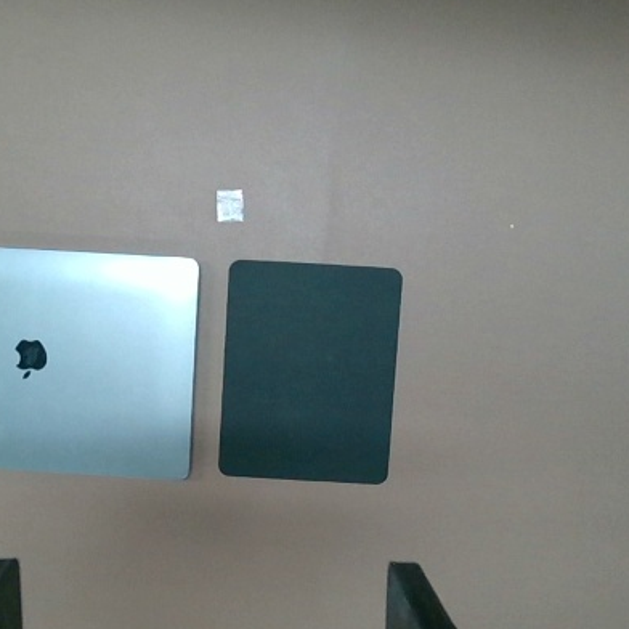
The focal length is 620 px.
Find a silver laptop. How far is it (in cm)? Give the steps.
Location: (23, 358)
Edges: (28, 469), (40, 251)
Size in pixels = √((40 - 28)² + (469 - 251)²) = 218 px
Real size ≈ 20.9 cm
Depth = focal length · real size / size in pixels = 620 · 20.9 / 218 = 59.4 cm
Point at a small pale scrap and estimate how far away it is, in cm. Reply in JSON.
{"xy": [230, 198], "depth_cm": 58.2}
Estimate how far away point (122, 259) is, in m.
0.580
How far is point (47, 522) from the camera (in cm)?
60.6
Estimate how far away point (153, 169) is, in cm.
58.1
